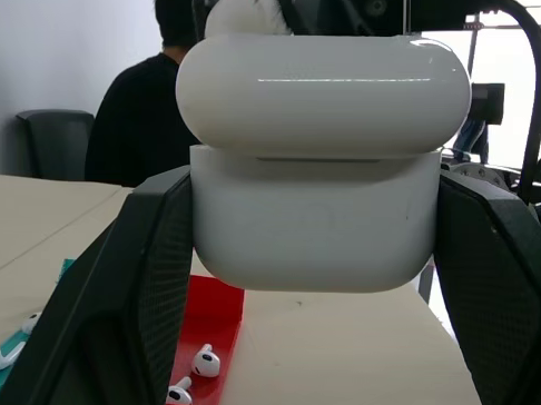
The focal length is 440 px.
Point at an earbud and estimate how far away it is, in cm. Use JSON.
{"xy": [206, 363], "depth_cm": 29.4}
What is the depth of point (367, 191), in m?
0.08
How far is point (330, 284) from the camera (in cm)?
8.8
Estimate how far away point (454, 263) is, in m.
0.08
